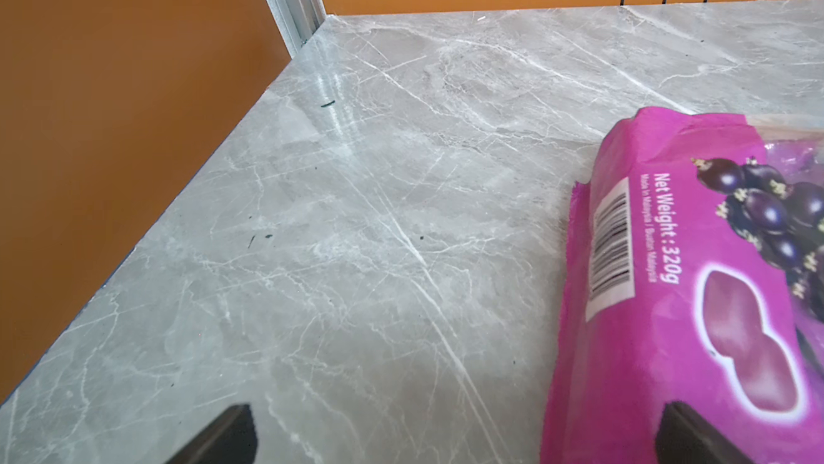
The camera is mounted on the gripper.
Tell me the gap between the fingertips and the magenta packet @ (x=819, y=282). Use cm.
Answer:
Roughly 11.7 cm.
